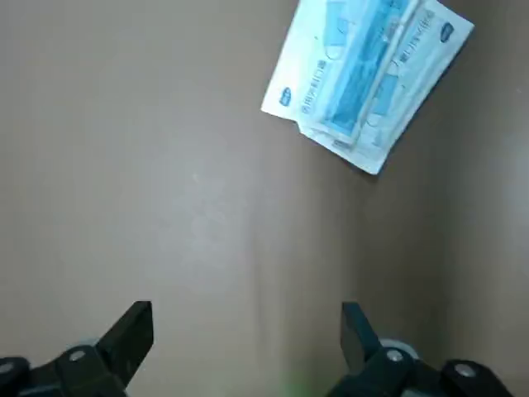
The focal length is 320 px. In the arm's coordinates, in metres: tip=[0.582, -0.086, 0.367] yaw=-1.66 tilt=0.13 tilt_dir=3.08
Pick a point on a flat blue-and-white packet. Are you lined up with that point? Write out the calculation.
Flat blue-and-white packet: at (363, 78)
Where the gripper would land: (263, 174)
Error right in the image ≈ 0.140 m
Error up in the image ≈ 0.141 m
Image right, in the arm's axes = (cos(yaw), sin(yaw)) = (cos(-1.66), sin(-1.66)) = (-0.089, -0.996)
Image up, in the arm's axes = (-sin(yaw), cos(yaw)) = (0.996, -0.089)
Move = error right × image right + error up × image up = 0.140 × (-0.089, -0.996) + 0.141 × (0.996, -0.089) = (0.128, -0.152) m
Target = tip + move = (0.582, -0.086) + (0.128, -0.152) = (0.710, -0.238) m
Length of the move = √(0.128² + (-0.152)²) = 0.199 m
Lined up (within 0.02 m)? 0.199 ≥ 0.02, so no
